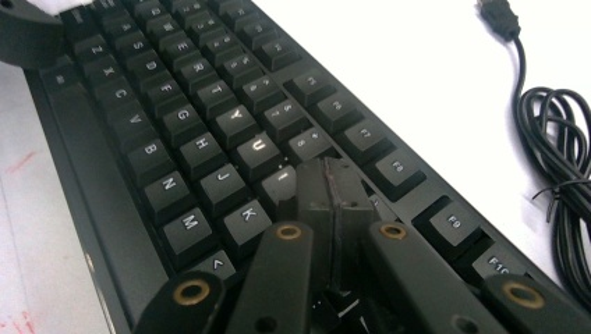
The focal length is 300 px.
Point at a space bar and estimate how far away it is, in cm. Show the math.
Location: (138, 274)
Edge pixels: (88, 210), (130, 195)
Size in the image = sqrt((130 - 88)^2 + (210 - 195)^2) = 45 px
Real size: about 1.6 cm
Distance from the camera = focal length * real size / size in the image = 300 * 1.6 / 45 = 10.7 cm
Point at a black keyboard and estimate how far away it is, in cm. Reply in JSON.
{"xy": [190, 103], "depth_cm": 14.3}
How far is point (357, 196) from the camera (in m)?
0.080
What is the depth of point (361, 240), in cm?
7.3
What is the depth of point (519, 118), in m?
0.157
